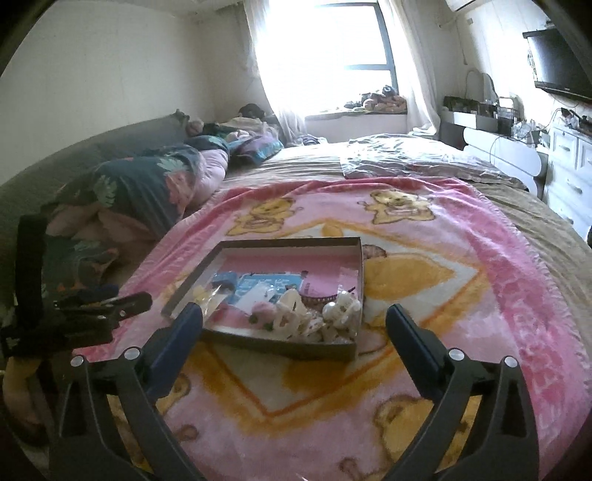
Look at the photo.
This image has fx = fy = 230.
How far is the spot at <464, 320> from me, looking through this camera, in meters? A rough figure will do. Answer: 0.24
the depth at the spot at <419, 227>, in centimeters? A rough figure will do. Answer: 45
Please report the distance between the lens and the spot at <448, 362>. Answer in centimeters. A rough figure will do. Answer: 6
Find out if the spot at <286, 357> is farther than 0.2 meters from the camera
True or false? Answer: True
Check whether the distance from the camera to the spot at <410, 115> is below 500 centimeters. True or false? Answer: True
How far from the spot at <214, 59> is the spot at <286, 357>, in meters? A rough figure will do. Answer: 3.42
